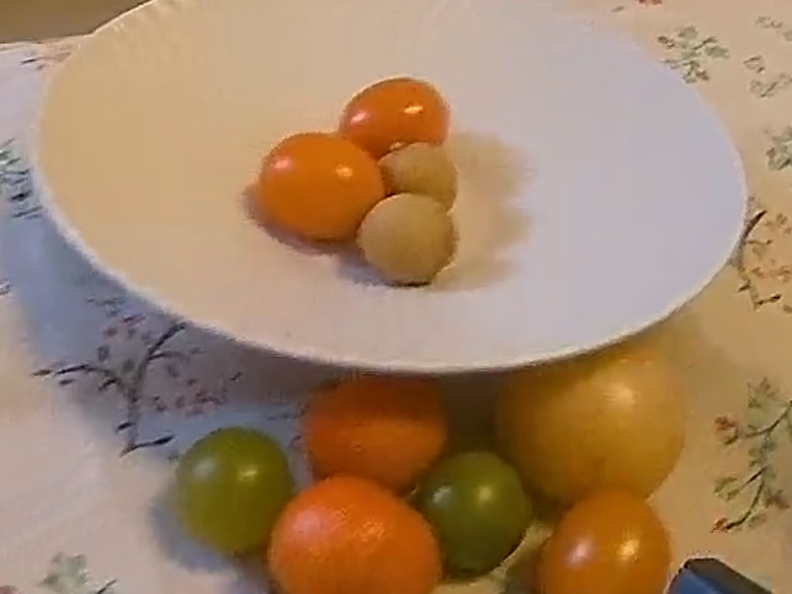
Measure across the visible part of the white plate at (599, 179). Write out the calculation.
True size: about 20.4 cm
Edges: (37, 135), (744, 206)
Size in the image = sqrt((744 - 37)^2 + (206 - 135)^2) = 711 px
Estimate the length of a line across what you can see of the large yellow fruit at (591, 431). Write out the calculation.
True size: about 4.8 cm
Edges: (503, 455), (685, 406)
Size in the image = sqrt((685 - 503)^2 + (455 - 406)^2) = 188 px
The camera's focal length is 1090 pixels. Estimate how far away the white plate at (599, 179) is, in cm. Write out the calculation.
Depth = focal length * true size / size in the image = 1090 * 20.4 / 711 = 31.3 cm
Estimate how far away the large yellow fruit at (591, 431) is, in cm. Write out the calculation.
Depth = focal length * true size / size in the image = 1090 * 4.8 / 188 = 27.8 cm
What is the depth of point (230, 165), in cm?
33.7
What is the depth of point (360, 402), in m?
0.252
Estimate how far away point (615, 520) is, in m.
0.238
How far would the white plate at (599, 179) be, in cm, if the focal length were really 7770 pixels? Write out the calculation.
Depth = focal length * true size / size in the image = 7770 * 20.4 / 711 = 222.9 cm
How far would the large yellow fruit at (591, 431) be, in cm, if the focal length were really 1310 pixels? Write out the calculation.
Depth = focal length * true size / size in the image = 1310 * 4.8 / 188 = 33.4 cm
